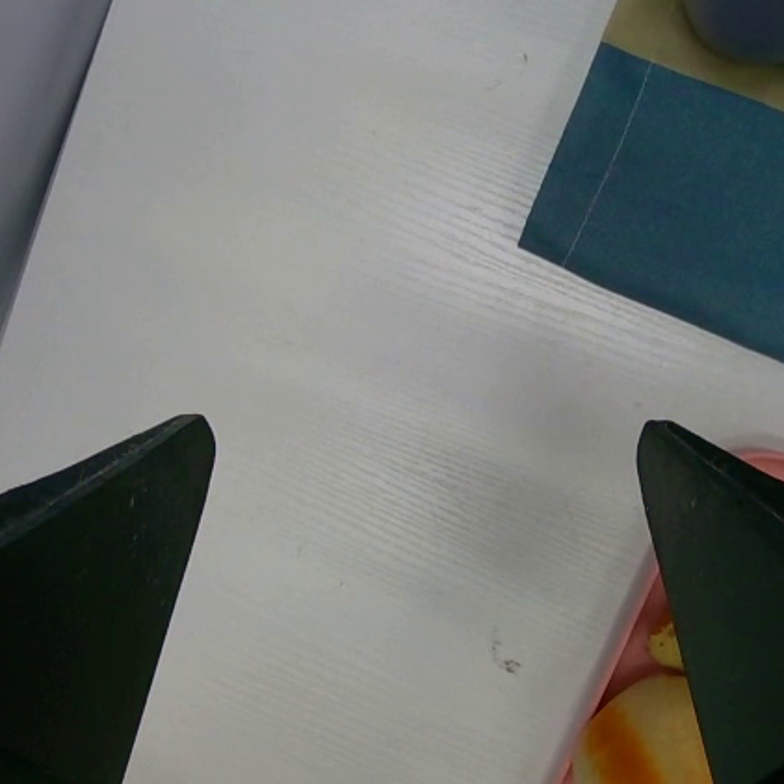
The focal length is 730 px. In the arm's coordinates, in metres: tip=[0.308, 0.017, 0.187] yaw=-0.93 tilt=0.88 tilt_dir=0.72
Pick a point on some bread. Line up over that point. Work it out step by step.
Bread: at (641, 738)
Spot straight below the gripper: (479, 387)
Gap right in the picture ≈ 0.067 m
Gap up in the picture ≈ -0.133 m
Picture right, in the arm's axes = (cos(yaw), sin(yaw)) = (cos(-0.93), sin(-0.93)) = (0.598, -0.802)
Picture up, in the arm's axes = (-sin(yaw), cos(yaw)) = (0.802, 0.598)
Move = gap right * picture right + gap up * picture up = 0.067 * (0.598, -0.802) + (-0.133) * (0.802, 0.598) = (-0.067, -0.133) m
New position = tip + move = (0.308, 0.017) + (-0.067, -0.133) = (0.241, -0.116) m
Distance to move = sqrt((-0.067)^2 + (-0.133)^2) = 0.149 m
Lined up before the move (within 0.02 m)? 0.149 >= 0.02, so no
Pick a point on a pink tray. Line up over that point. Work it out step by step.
Pink tray: at (630, 662)
Spot straight below the gripper: (479, 387)
Gap right in the picture ≈ 0.067 m
Gap up in the picture ≈ -0.118 m
Picture right, in the arm's axes = (cos(yaw), sin(yaw)) = (cos(-0.93), sin(-0.93)) = (0.598, -0.802)
Picture up, in the arm's axes = (-sin(yaw), cos(yaw)) = (0.802, 0.598)
Move = gap right * picture right + gap up * picture up = 0.067 * (0.598, -0.802) + (-0.118) * (0.802, 0.598) = (-0.055, -0.124) m
New position = tip + move = (0.308, 0.017) + (-0.055, -0.124) = (0.253, -0.107) m
Distance to move = sqrt((-0.055)^2 + (-0.124)^2) = 0.136 m
Lined up before the move (within 0.02 m)? 0.136 >= 0.02, so no
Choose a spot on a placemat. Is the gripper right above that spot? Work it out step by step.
Placemat: at (721, 190)
Spot straight below the gripper: (479, 387)
Gap right in the picture ≈ 0.102 m
Gap up in the picture ≈ 0.083 m
Picture right, in the arm's axes = (cos(yaw), sin(yaw)) = (cos(-0.93), sin(-0.93)) = (0.598, -0.802)
Picture up, in the arm's axes = (-sin(yaw), cos(yaw)) = (0.802, 0.598)
Move = gap right * picture right + gap up * picture up = 0.102 * (0.598, -0.802) + 0.083 * (0.802, 0.598) = (0.128, -0.032) m
New position = tip + move = (0.308, 0.017) + (0.128, -0.032) = (0.436, -0.015) m
Distance to move = sqrt(0.128^2 + (-0.032)^2) = 0.132 m
Lined up (within 0.02 m)? 0.132 >= 0.02, so no
